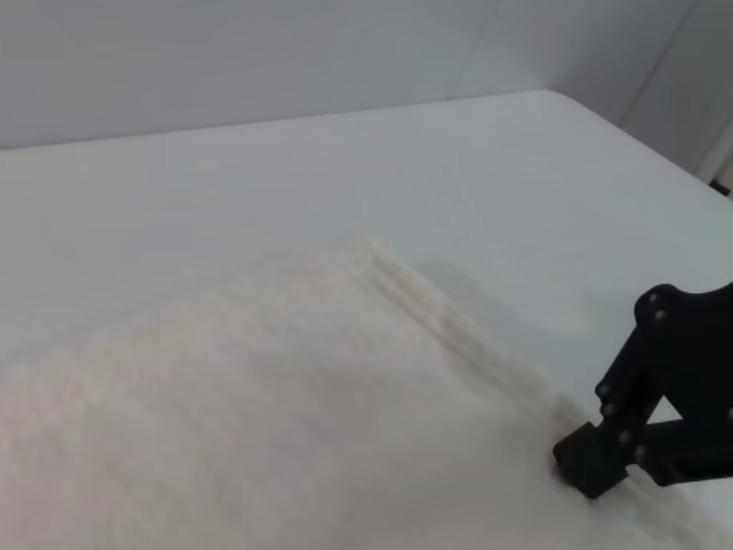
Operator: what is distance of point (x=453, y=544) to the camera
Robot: 31.3cm
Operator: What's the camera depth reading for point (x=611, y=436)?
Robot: 34.2cm
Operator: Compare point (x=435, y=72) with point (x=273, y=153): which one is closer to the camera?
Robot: point (x=273, y=153)
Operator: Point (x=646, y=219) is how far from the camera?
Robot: 62.2cm
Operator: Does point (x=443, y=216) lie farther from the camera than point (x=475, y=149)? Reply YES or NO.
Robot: NO
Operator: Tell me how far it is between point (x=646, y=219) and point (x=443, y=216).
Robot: 17.9cm
